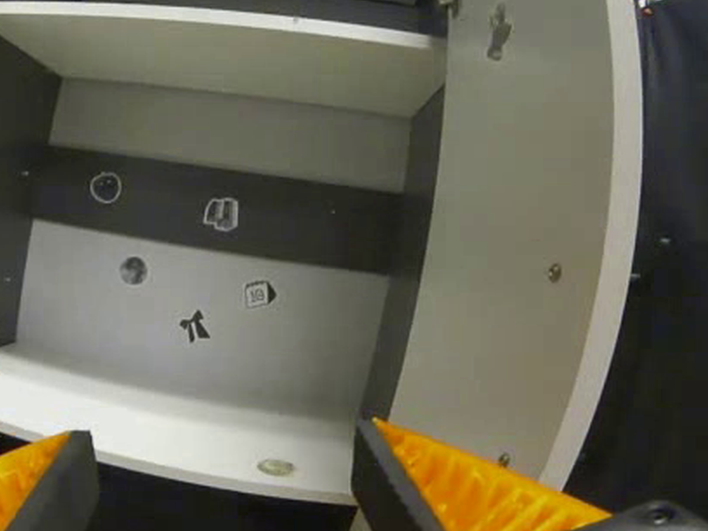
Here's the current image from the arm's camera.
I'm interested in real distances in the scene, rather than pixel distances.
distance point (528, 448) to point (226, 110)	593 mm
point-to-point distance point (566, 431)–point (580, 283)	67 mm
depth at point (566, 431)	207 mm
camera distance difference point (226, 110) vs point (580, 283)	449 mm
